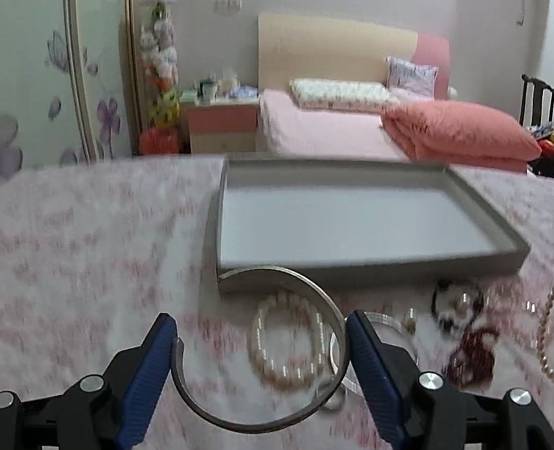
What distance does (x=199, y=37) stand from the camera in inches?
77.12

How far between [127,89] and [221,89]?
2.154 feet

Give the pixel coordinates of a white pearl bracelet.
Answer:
[290, 346]

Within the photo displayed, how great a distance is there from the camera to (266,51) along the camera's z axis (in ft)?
6.619

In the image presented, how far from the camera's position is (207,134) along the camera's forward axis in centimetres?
203.2

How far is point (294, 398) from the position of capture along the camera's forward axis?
189 millimetres

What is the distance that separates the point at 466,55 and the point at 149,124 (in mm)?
2594

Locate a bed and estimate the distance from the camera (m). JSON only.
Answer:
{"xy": [369, 123], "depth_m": 1.710}

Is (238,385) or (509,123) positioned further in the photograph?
(509,123)

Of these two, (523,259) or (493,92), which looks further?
(493,92)

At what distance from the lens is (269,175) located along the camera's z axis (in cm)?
42.0

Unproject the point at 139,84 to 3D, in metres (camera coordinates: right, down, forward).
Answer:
(-0.950, -0.999, 2.007)

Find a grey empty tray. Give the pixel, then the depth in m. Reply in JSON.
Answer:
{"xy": [369, 267], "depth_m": 0.255}

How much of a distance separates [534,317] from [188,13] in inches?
93.91

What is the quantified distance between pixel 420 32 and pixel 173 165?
2.456m

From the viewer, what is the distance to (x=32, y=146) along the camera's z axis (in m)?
0.962

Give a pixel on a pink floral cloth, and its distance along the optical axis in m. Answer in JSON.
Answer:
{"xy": [51, 288], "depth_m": 0.250}

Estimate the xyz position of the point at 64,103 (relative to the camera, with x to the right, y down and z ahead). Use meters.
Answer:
(-0.947, -0.559, 1.174)

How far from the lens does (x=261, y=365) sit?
0.684ft

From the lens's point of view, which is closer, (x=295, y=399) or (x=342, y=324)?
(x=342, y=324)

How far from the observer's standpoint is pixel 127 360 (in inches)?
3.23

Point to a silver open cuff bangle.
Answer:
(263, 423)
